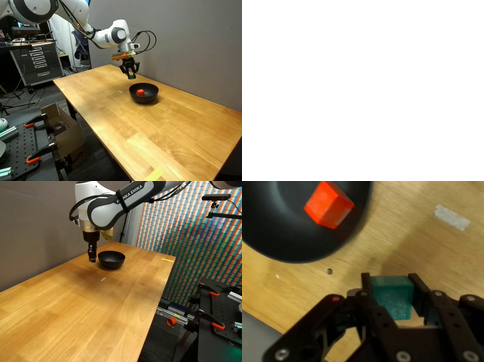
Query: camera to the spot at pixel <423, 233> distance pls
In inches, please. Answer in a sentence.
Result: I'd say 9.0 inches.
Query: Depth reading at the green block @ <393, 301>, in inches? Tell me briefly.
Result: Somewhere near 6.0 inches.
Query: What's the extra depth of the spot at pixel <371, 267> beyond the spot at pixel <457, 225>, in inches? Tell me briefly.
Result: Roughly 1.5 inches.
Query: Please compute the straight-line distance between the red cube @ <329, 204> and the green block @ <393, 301>. In inches, please. Tell me briefly.
Result: Looks like 4.8 inches.
Query: Tell me if the spot at pixel <358, 297> is farther away than the spot at pixel <418, 214>. Yes or no?
Result: no
Query: The spot at pixel <457, 225> to the spot at pixel <482, 202>, how far, in inches? Tell me briefly.
Result: roughly 1.3 inches
Query: So how far away from us is the red cube @ <329, 204> in this picture, in inches? Answer in a sentence.
Result: It's 7.7 inches away.
Query: Answer this for the image: the spot at pixel <249, 268> closer to the camera than the spot at pixel <482, 202>? Yes or no?
Result: no
